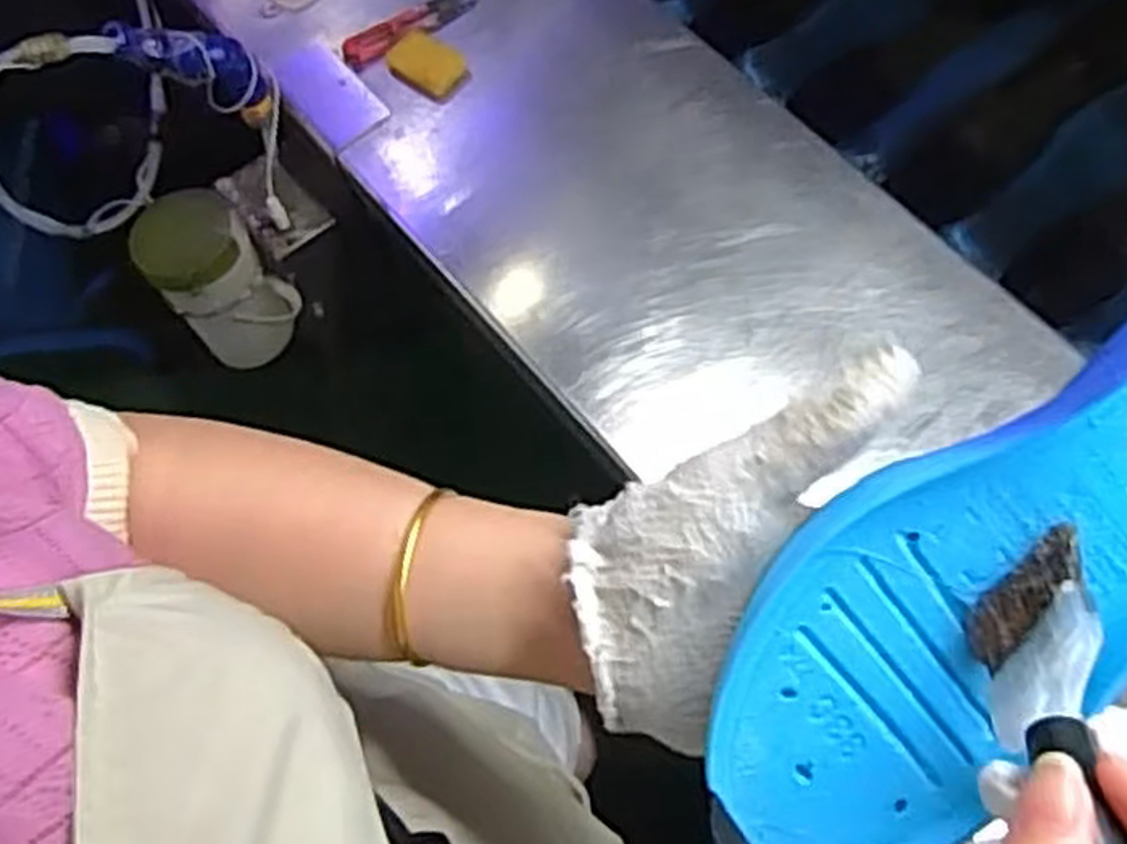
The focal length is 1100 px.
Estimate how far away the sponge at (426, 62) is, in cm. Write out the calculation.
Edge pixels: (395, 42), (459, 89)
Real size: about 5.3 cm
Apparent size = sqrt((459 - 395)^2 + (89 - 42)^2) = 79 px
Depth = focal length * real size / apparent size = 1100 * 5.3 / 79 = 73.8 cm
